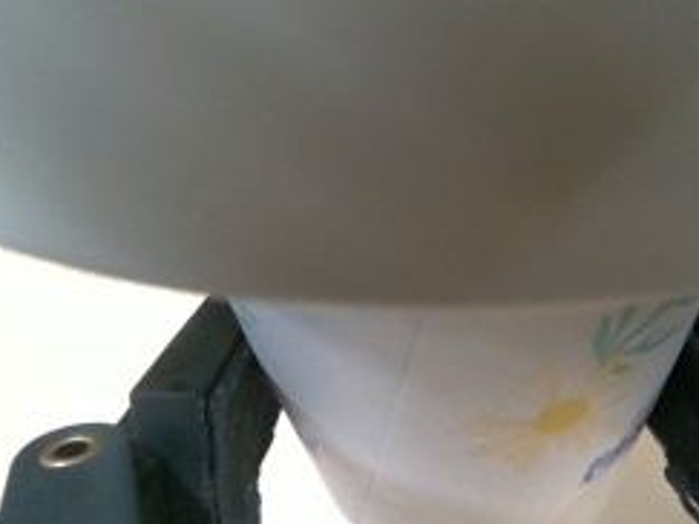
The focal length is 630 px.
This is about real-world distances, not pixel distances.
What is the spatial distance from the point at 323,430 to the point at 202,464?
0.014 meters

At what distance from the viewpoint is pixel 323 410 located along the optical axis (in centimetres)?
7.1

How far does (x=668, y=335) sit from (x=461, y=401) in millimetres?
22

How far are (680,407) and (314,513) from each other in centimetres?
13.4

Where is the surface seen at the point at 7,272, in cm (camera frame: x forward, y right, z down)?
(29.4, -15.3, 0.5)

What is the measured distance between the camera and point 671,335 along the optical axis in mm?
62

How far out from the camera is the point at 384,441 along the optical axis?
0.070 m

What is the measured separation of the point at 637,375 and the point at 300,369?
0.036 m

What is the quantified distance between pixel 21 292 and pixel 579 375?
277 millimetres

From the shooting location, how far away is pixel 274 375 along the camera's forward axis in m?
0.076

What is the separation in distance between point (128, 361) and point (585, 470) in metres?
0.212

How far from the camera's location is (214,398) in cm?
7.2

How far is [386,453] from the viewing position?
7.1cm

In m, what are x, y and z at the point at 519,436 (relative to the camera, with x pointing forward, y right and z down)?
(0.066, 0.018, 0.019)

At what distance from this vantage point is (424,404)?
63 millimetres

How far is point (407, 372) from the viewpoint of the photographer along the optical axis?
0.061 m

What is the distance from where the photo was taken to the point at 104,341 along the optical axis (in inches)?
10.22

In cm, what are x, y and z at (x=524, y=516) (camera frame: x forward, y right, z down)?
(7.7, 2.2, 3.2)
